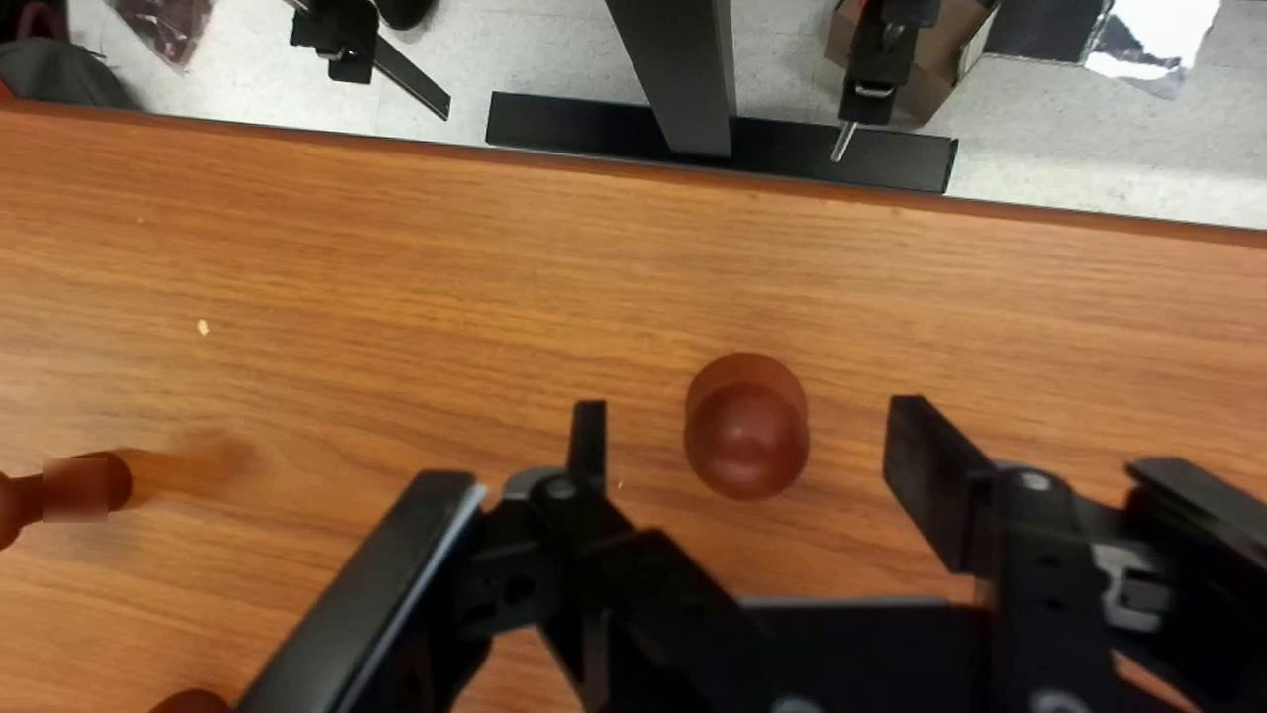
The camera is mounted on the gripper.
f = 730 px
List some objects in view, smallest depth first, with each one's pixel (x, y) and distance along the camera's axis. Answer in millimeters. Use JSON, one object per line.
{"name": "clear plastic bag", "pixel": [1152, 47], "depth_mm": 239}
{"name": "black clamp", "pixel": [883, 47], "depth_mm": 291}
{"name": "black metal stand", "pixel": [343, 34], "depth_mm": 374}
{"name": "black metal stand", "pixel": [680, 51], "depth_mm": 585}
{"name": "gray bag", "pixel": [38, 68], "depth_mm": 1005}

